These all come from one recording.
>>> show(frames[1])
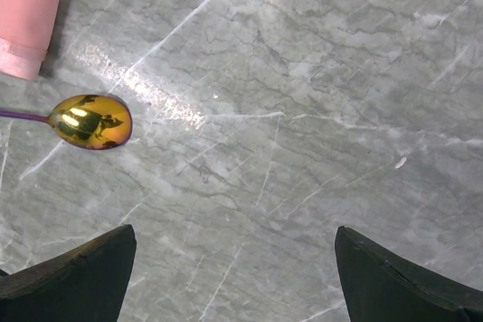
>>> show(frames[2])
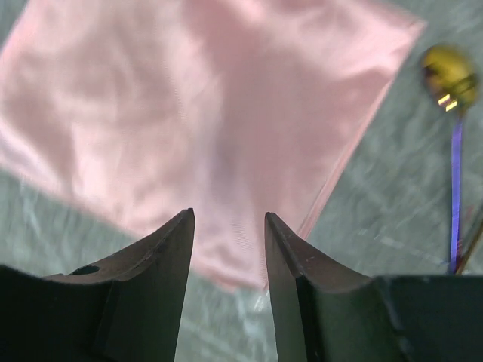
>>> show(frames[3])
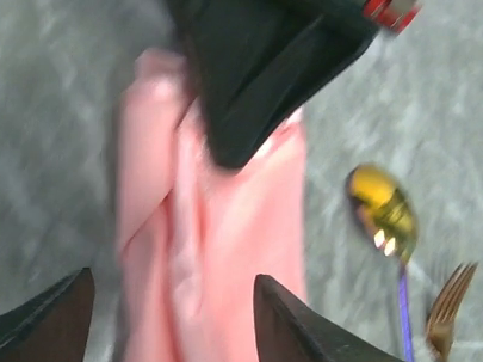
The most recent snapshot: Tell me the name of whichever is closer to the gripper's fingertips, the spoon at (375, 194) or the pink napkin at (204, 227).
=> The pink napkin
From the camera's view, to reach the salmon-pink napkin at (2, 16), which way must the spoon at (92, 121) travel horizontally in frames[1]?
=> Left
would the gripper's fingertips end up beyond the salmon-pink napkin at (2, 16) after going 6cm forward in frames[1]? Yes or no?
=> No
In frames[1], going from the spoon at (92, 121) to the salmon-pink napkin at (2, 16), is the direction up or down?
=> Up
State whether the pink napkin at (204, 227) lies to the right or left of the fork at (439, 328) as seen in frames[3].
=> Left
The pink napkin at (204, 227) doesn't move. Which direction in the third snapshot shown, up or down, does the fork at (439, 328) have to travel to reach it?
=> Up
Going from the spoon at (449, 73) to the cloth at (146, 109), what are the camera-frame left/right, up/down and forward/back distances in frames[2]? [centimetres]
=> Left 23.0cm, down 2.8cm, forward 0.1cm
